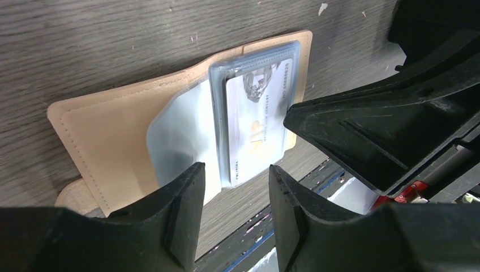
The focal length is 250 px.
From the fingertips, the distance to the glossy credit card @ (257, 125) comes to 3.6 cm.
